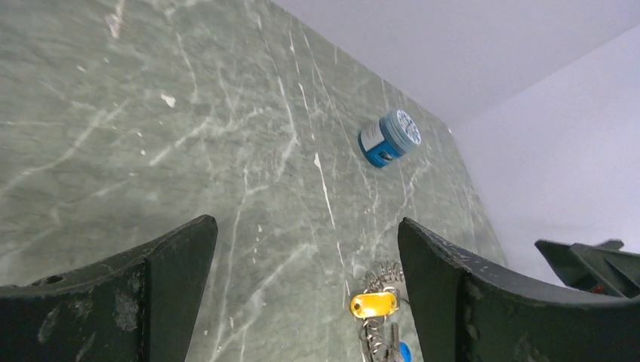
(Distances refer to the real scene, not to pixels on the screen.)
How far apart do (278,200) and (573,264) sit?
468 millimetres

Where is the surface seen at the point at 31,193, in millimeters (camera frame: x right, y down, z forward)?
(-163, 6, 182)

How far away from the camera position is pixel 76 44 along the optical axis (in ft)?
0.793

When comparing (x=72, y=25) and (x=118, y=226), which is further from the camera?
(x=72, y=25)

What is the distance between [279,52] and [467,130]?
2.293 ft

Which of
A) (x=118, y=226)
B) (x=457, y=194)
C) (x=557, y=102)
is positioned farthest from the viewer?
(x=557, y=102)

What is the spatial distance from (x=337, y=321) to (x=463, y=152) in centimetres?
78.8

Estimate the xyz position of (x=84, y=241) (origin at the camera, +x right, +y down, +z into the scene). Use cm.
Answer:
(-13.8, 3.5, 19.0)

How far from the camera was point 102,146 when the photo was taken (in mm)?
222

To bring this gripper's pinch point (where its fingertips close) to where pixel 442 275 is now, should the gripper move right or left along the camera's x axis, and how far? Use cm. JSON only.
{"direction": "right", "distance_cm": 4.2}

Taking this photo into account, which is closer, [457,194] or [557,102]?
[457,194]

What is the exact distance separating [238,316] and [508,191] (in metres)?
0.822

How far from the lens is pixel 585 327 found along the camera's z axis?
1.88 inches

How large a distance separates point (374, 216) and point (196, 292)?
327 mm

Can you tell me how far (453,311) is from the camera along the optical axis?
0.284 feet

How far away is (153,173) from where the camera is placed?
24.0 cm

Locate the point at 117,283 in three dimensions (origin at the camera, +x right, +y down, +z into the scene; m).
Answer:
(-0.048, 0.024, 0.076)

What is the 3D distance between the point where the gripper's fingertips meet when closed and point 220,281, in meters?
0.124

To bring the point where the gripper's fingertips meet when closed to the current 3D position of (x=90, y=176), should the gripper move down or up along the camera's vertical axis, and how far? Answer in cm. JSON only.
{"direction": "up", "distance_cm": 2.2}

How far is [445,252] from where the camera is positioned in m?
0.098

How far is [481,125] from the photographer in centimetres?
92.3

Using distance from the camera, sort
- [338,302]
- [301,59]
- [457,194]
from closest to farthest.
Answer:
[338,302]
[301,59]
[457,194]

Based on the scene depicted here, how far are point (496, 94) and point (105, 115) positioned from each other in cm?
90.0

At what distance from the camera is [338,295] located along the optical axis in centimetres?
31.8

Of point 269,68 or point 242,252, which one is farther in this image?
point 269,68

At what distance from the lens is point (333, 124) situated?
46.5cm

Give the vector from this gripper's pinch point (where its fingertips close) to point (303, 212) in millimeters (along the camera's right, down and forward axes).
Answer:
(-10, 13, 187)
